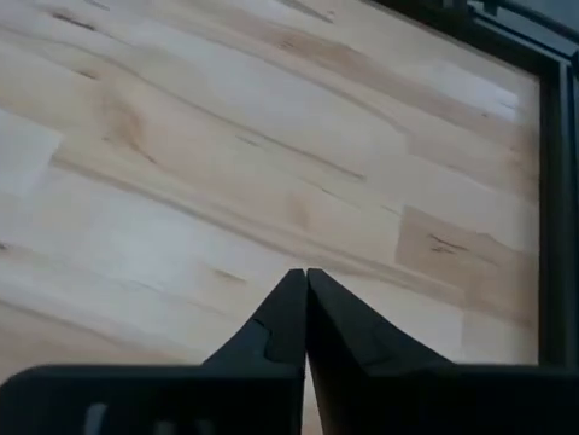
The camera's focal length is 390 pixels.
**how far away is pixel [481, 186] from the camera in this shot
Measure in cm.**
About 29.7 centimeters.

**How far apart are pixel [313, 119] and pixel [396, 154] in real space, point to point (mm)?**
About 65 millimeters.

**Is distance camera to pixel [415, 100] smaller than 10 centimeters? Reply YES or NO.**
NO.

